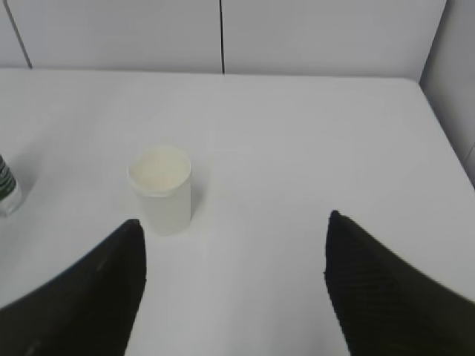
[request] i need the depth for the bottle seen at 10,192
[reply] 46.1cm
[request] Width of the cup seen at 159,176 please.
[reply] 6.0cm
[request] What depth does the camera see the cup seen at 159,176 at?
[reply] 44.7cm
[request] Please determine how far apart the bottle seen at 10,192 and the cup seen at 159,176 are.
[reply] 19.0cm
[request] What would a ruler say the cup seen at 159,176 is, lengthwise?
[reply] 10.4cm
